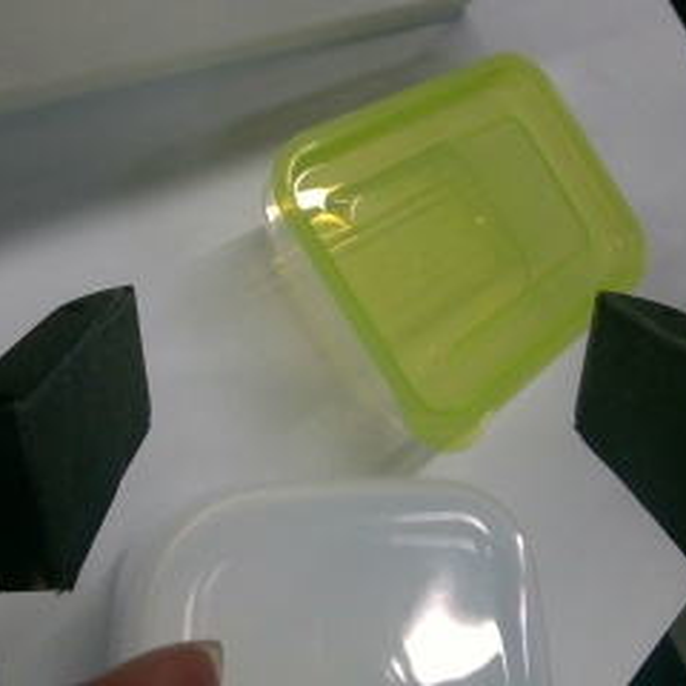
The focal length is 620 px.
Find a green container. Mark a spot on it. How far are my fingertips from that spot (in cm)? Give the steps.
Where the fingertips would meet: at (350, 316), depth ~ 10.8 cm
Green container: at (461, 244), depth ~ 28.5 cm
Forward = object depth - fingertip depth = 28.5 - 10.8 = 17.7 cm
Right of the fingertips ~ 5.9 cm
Down from the fingertips ~ -4.1 cm
Distance = sqrt(forward**2 + right**2 + down**2) = sqrt(17.7**2 + 5.9**2 + (-4.1)**2) = 19.1 cm
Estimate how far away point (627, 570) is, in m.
0.279
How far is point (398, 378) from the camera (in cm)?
19.2
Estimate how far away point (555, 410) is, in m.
0.285
